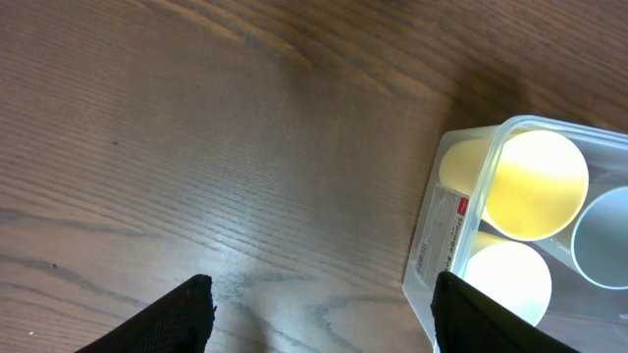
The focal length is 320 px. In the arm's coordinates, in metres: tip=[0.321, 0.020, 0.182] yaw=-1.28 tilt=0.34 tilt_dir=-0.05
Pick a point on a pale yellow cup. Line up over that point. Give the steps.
Pale yellow cup: pixel (537, 195)
Going straight down, the gripper lands at: (289, 186)
Error right in the picture ≈ 0.182 m
Error up in the picture ≈ 0.003 m
Picture right, in the arm's axes = (cos(yaw), sin(yaw)) = (cos(-1.28), sin(-1.28)) = (0.287, -0.958)
Picture up, in the arm's axes = (-sin(yaw), cos(yaw)) = (0.958, 0.287)
Move = error right × picture right + error up × picture up = 0.182 × (0.287, -0.958) + 0.003 × (0.958, 0.287) = (0.055, -0.173) m
Goal = tip + move = (0.321, 0.020) + (0.055, -0.173) = (0.376, -0.153) m
Distance to move = √(0.055² + (-0.173)²) = 0.182 m
Lined up before moving (within 0.02 m)? 0.182 ≥ 0.02, so no
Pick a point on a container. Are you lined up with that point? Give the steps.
Container: pixel (585, 319)
Going straight down, the gripper lands at: (289, 186)
Error right in the picture ≈ 0.320 m
Error up in the picture ≈ -0.148 m
Picture right, in the arm's axes = (cos(yaw), sin(yaw)) = (cos(-1.28), sin(-1.28)) = (0.287, -0.958)
Picture up, in the arm's axes = (-sin(yaw), cos(yaw)) = (0.958, 0.287)
Move = error right × picture right + error up × picture up = 0.320 × (0.287, -0.958) + (-0.148) × (0.958, 0.287) = (-0.050, -0.349) m
Goal = tip + move = (0.321, 0.020) + (-0.050, -0.349) = (0.271, -0.329) m
Distance to move = √((-0.050)² + (-0.349)²) = 0.353 m
Lined up (within 0.02 m)? 0.353 ≥ 0.02, so no
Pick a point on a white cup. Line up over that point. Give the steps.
White cup: pixel (587, 245)
Going straight down, the gripper lands at: (289, 186)
Error right in the picture ≈ 0.222 m
Error up in the picture ≈ -0.034 m
Picture right, in the arm's axes = (cos(yaw), sin(yaw)) = (cos(-1.28), sin(-1.28)) = (0.287, -0.958)
Picture up, in the arm's axes = (-sin(yaw), cos(yaw)) = (0.958, 0.287)
Move = error right × picture right + error up × picture up = 0.222 × (0.287, -0.958) + (-0.034) × (0.958, 0.287) = (0.031, -0.222) m
Goal = tip + move = (0.321, 0.020) + (0.031, -0.222) = (0.352, -0.202) m
Distance to move = √(0.031² + (-0.222)²) = 0.224 m
Lined up before moving (within 0.02 m)? 0.224 ≥ 0.02, so no
